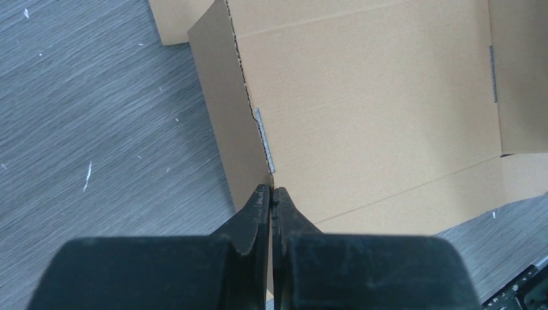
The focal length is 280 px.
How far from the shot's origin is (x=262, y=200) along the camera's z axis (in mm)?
115

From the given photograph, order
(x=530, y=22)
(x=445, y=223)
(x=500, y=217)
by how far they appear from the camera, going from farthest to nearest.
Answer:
1. (x=500, y=217)
2. (x=445, y=223)
3. (x=530, y=22)

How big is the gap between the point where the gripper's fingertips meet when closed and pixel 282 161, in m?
0.10

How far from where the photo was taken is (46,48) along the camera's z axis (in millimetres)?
201

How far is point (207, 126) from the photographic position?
0.24 meters

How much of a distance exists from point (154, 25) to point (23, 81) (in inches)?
4.01

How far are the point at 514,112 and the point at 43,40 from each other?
0.41m

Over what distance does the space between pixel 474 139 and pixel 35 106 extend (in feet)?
1.29

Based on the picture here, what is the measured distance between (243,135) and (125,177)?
125mm

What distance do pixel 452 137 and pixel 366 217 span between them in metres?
0.12

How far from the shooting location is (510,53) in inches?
10.31

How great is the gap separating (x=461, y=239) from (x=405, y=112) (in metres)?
0.17

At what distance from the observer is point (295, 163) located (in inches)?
9.79

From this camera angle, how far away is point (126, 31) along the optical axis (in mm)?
211

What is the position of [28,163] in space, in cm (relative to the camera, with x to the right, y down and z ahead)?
(-18.6, 0.5, 21.0)

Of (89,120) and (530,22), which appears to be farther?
(530,22)

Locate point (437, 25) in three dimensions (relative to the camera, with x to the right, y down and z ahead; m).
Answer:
(0.155, -0.124, 0.260)

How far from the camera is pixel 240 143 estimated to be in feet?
0.57

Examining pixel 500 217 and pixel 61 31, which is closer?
pixel 61 31

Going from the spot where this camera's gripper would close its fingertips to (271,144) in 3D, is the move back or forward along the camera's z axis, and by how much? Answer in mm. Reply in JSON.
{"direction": "forward", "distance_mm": 92}

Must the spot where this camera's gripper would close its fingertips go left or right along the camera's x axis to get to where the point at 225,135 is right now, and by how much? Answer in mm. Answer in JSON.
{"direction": "left", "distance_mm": 31}

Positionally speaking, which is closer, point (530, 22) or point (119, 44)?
point (119, 44)

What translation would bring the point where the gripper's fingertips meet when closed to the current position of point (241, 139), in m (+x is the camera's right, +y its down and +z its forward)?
(-0.017, -0.028, 0.020)

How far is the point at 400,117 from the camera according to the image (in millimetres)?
266

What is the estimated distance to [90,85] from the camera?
0.694 feet

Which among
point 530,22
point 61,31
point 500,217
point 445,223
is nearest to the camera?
point 61,31

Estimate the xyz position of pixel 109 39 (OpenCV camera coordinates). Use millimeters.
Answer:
(-125, -89, 210)
